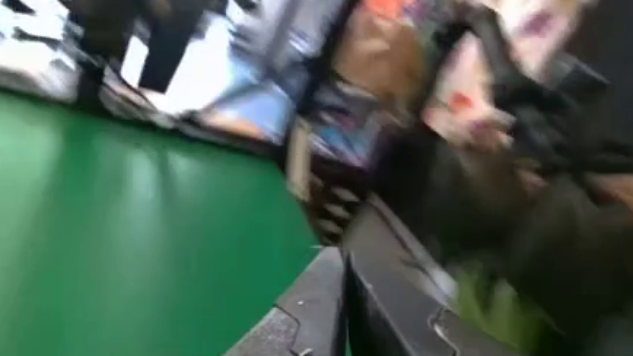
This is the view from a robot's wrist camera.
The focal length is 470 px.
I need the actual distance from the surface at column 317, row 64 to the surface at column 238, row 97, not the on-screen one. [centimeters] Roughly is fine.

16

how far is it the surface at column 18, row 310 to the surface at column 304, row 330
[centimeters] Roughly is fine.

45

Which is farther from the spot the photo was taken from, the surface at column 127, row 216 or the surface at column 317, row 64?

surface at column 317, row 64

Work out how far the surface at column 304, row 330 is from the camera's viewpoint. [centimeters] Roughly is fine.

7

